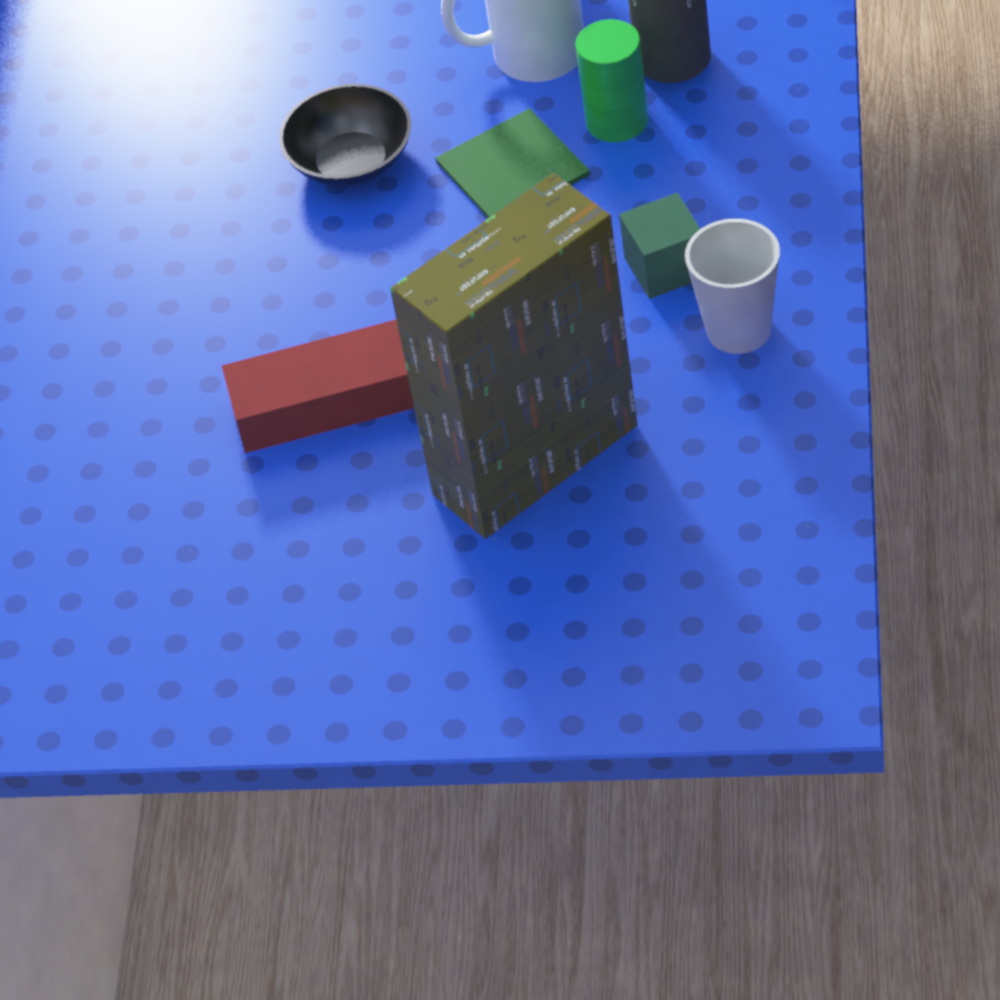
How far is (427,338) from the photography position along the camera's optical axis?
218.3 centimetres

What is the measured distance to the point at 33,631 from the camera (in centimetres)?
231.5

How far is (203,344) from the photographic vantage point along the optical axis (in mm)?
2472

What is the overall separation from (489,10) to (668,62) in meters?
0.147

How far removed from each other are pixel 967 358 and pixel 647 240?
1054mm

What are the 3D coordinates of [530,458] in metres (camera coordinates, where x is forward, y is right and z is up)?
(2.301, 0.021, 0.029)

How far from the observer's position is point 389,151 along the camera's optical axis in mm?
2571

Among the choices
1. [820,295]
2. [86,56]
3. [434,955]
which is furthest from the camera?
[434,955]

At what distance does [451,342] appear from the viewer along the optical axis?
2162mm

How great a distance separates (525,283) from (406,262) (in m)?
0.335

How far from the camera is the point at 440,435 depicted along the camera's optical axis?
7.446ft

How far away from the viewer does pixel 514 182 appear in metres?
2.535

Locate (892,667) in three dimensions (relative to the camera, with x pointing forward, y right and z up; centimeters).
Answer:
(316.7, 37.9, -16.2)

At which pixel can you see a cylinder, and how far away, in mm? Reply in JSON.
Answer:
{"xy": [612, 80], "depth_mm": 2506}

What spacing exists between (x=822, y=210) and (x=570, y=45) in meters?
0.260

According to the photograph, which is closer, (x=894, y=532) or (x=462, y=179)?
(x=462, y=179)

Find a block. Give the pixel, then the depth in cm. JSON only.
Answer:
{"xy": [318, 386], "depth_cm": 238.0}

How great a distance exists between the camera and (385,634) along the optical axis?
7.472ft

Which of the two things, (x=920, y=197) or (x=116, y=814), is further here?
(x=920, y=197)
